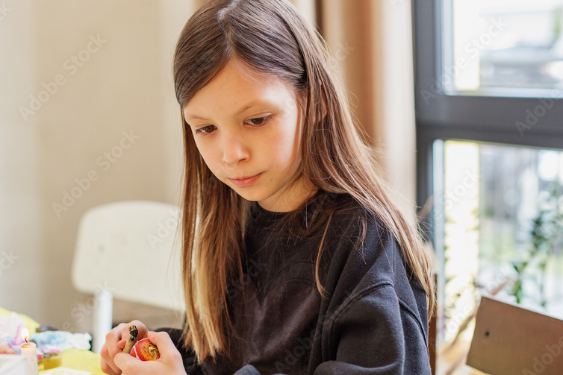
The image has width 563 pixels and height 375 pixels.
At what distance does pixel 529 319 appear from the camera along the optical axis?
964mm

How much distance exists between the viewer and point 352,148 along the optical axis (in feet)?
3.12

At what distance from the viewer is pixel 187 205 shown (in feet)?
3.48

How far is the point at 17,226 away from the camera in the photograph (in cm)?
200

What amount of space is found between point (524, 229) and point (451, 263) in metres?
0.23

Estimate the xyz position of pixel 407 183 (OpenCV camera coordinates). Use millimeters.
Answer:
(332, -12, 1718)

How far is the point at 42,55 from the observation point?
77.9 inches

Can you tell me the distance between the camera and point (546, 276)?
1.73m

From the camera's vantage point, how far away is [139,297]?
1714 mm

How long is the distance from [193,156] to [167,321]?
1.23m

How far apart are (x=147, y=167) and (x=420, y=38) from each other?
100 cm

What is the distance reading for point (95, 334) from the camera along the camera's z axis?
61.1 inches

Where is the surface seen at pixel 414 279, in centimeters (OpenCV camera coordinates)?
(18, 13, 89)

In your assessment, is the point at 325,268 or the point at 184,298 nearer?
the point at 325,268

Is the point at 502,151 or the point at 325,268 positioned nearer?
the point at 325,268

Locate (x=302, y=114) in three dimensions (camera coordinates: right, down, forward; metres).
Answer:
(0.03, -0.10, 0.92)

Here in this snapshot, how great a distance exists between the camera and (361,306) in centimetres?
74

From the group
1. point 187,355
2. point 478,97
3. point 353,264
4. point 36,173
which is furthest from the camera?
point 36,173

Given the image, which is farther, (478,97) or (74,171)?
(74,171)

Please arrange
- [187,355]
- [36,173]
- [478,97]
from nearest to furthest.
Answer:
1. [187,355]
2. [478,97]
3. [36,173]

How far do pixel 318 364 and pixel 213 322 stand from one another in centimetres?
23

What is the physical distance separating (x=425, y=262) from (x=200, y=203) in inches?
14.8

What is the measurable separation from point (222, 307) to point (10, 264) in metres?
1.25
